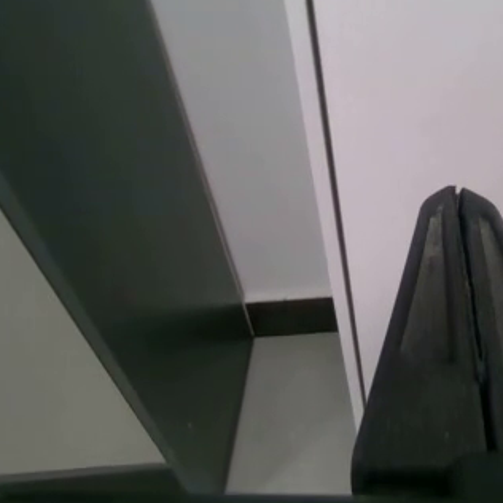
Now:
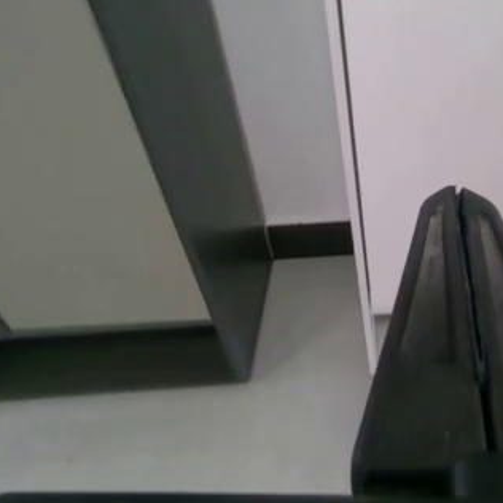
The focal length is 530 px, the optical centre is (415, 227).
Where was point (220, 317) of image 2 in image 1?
[178, 456]
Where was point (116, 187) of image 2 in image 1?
[19, 331]
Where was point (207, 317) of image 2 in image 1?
[161, 459]
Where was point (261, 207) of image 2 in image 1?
[238, 283]
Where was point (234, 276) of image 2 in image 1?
[200, 389]
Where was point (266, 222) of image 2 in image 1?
[245, 298]
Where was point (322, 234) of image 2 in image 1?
[312, 311]
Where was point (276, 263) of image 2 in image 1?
[258, 341]
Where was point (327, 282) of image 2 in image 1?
[317, 370]
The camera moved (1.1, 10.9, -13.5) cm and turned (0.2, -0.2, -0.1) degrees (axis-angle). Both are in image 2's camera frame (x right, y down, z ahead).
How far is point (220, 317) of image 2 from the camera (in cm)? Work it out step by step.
In image 1: (178, 456)
Lens distortion: small
Corrected for the turn = (178, 456) rotated by (-0.2, 0.2, 0.1) degrees = (179, 457)
Shift in y = 457 - 317 = 140 px
Pixels from centre = 457 - 227 = 230 px
Depth = (focal length · move down - pixels from centre · move ahead) / shift = (530 · 10.9 - 230 · (-13.5)) / 140 = (5777 - (-3105)) / 140 = 8882 / 140 = 63.4 cm
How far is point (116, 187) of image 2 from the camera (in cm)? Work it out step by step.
In image 1: (19, 331)
Lens distortion: small
Corrected for the turn = (19, 331) rotated by (-0.2, 0.2, 0.1) degrees = (21, 332)
Shift in y = 332 - 187 = 145 px
Pixels from centre = 332 - 227 = 105 px
Depth = (focal length · move down - pixels from centre · move ahead) / shift = (530 · 10.9 - 105 · (-13.5)) / 145 = (5777 - (-1417.5)) / 145 = 7194.5 / 145 = 49.6 cm
